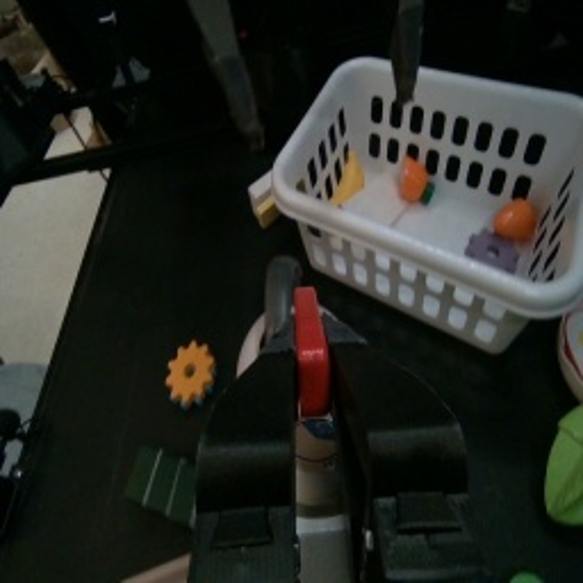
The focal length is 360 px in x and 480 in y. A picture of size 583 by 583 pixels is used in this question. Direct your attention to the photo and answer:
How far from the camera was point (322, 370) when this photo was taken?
108mm

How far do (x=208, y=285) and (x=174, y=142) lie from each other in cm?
24.7

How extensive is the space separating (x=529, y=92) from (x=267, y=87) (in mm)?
329

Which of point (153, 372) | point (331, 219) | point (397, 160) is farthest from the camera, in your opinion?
point (397, 160)

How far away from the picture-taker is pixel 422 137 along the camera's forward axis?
0.42 meters

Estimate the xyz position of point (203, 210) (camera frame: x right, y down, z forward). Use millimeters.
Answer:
(-130, -86, 517)

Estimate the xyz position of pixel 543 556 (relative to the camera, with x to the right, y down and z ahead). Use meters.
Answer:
(0.188, 0.151, 0.267)

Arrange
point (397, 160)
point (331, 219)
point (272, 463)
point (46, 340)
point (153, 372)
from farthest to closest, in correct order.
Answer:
1. point (46, 340)
2. point (397, 160)
3. point (153, 372)
4. point (331, 219)
5. point (272, 463)

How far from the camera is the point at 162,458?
1.041ft

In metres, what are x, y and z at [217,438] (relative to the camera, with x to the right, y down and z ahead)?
(-0.016, 0.023, 0.074)

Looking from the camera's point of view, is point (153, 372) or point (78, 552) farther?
point (153, 372)

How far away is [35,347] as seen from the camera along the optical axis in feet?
3.88

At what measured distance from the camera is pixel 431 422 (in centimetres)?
7.4

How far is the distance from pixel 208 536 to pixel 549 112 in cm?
40.8

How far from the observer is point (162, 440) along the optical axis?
36.0 cm

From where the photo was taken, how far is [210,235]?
19.26 inches

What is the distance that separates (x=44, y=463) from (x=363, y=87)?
0.47 meters

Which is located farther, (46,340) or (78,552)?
(46,340)

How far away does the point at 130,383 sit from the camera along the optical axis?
397 mm

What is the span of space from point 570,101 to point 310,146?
0.24m

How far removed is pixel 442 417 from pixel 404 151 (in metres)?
0.41

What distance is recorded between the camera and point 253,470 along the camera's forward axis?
0.07 metres

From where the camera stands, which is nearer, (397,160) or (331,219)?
(331,219)
